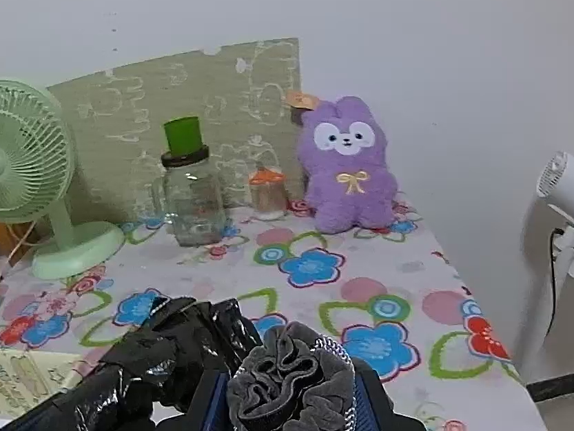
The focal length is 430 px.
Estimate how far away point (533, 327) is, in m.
0.927
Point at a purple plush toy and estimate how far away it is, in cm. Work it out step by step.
Location: (351, 187)
Edges: (306, 171), (384, 159)
Span in the image = sqrt((384 - 306)^2 + (171 - 159)^2) = 79 px
Physical span: about 11.8 cm
Distance from the camera = focal length * physical span / span in the image = 430 * 11.8 / 79 = 64.2 cm
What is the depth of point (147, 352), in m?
0.140
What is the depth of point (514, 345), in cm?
95.5
